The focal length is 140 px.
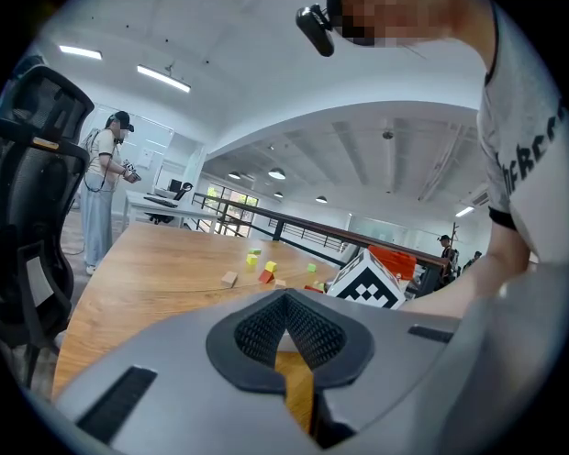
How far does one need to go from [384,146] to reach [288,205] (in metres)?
4.686

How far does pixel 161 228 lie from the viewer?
537 millimetres

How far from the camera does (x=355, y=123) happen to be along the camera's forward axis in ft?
7.811

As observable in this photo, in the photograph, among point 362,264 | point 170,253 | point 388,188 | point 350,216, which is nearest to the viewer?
point 362,264

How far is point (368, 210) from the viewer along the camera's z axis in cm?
483.0

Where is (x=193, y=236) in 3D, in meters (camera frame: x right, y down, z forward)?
(-0.450, 0.046, 0.608)

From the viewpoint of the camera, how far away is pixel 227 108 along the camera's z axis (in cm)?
275.6

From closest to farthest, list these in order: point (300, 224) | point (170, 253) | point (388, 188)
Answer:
point (170, 253) < point (300, 224) < point (388, 188)

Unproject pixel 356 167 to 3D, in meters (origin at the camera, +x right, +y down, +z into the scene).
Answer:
(2.355, -1.950, 3.967)

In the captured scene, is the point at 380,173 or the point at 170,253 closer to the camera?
the point at 170,253

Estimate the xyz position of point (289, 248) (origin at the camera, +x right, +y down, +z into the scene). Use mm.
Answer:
(37, 153, 1013)

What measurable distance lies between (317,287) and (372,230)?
5.442m

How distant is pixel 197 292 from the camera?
0.262m

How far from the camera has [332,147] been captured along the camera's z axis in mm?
3448

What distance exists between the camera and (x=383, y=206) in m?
4.499

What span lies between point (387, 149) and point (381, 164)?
0.740m

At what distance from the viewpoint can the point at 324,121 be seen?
1288mm

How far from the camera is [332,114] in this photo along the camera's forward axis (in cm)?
114.2

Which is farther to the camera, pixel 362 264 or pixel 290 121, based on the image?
pixel 290 121

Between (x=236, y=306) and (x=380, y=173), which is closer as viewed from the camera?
(x=236, y=306)

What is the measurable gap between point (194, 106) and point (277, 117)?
279.3 centimetres

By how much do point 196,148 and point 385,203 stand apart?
6.584 metres

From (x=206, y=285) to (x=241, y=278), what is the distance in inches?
4.52
